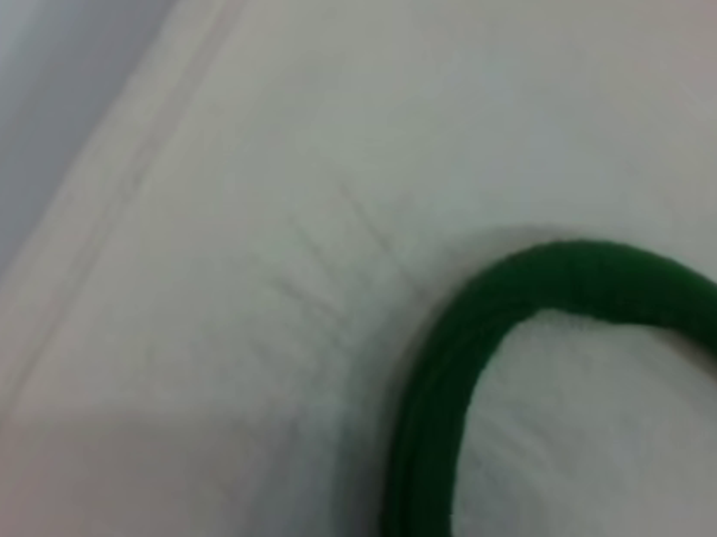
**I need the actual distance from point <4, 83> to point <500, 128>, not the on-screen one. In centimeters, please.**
Best guess: 10.5 centimeters.

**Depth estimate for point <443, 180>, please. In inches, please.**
I'd say 8.8 inches.

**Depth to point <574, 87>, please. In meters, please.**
Depth: 0.245 meters.

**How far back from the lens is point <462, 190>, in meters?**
About 0.226 meters from the camera.

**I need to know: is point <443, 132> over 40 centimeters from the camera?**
No.

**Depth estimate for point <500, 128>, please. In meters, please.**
0.234 meters.

